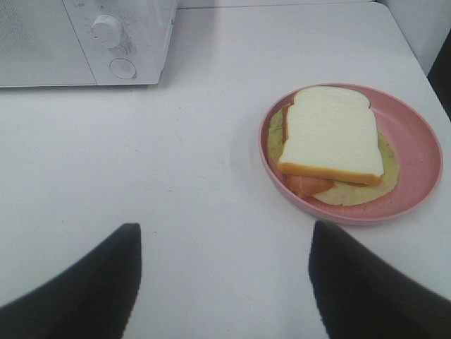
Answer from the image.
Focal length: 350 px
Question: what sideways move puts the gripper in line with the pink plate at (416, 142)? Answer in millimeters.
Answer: 240 mm to the right

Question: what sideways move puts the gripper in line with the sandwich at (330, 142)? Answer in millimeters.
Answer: 121 mm to the right

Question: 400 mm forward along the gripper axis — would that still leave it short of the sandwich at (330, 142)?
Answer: No

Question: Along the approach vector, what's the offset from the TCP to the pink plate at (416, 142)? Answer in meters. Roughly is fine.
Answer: 0.31 m

